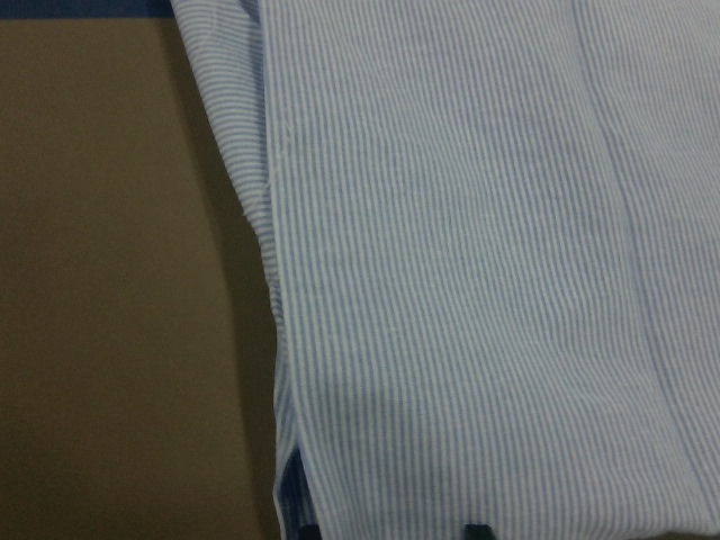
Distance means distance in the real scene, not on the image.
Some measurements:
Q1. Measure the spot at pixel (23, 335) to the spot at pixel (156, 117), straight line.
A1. distance from the spot at pixel (23, 335) to the spot at pixel (156, 117) is roughly 8.7 centimeters

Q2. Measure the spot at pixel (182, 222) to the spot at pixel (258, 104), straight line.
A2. distance from the spot at pixel (182, 222) to the spot at pixel (258, 104) is roughly 4.8 centimeters

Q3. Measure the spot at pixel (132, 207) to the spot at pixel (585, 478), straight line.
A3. distance from the spot at pixel (132, 207) to the spot at pixel (585, 478) is roughly 16.7 centimeters

